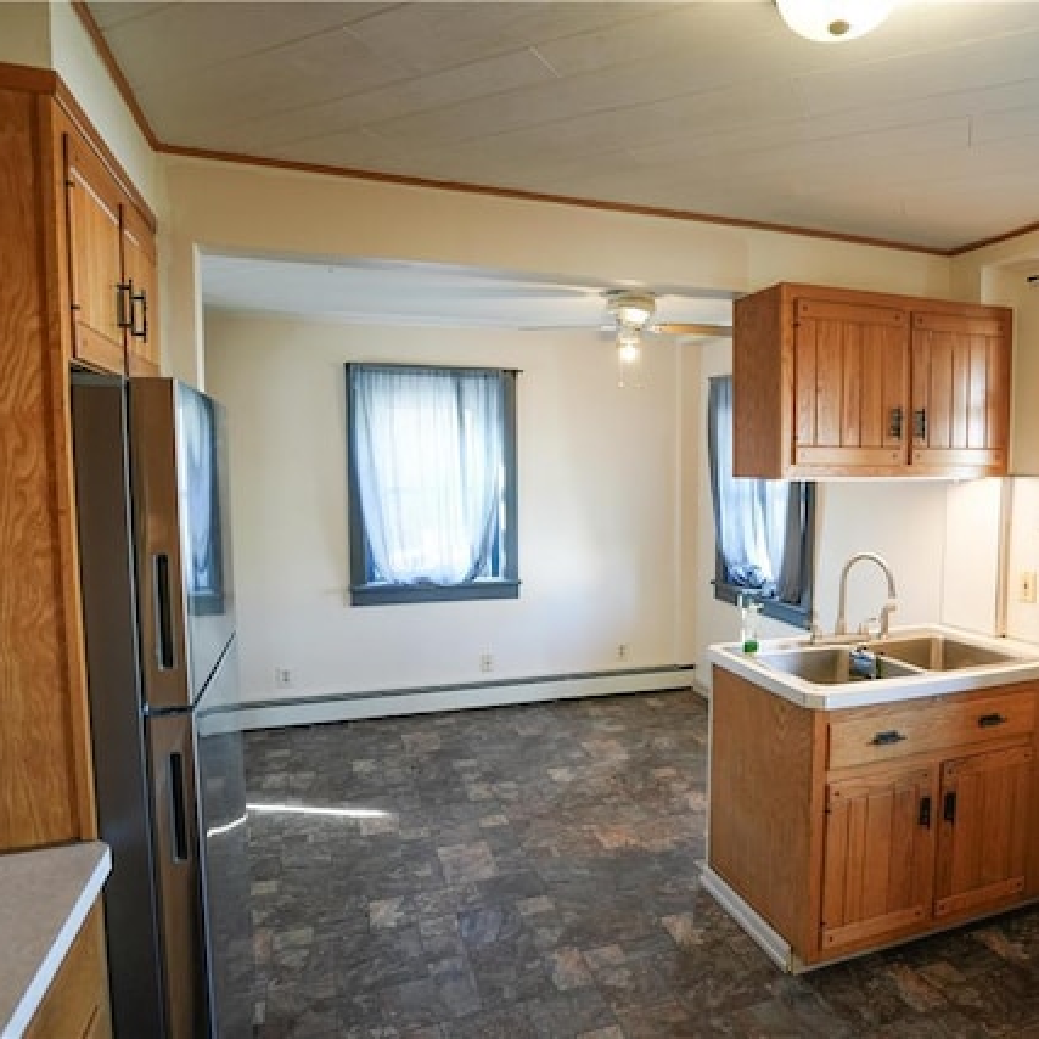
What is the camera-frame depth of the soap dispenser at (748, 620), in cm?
277.5
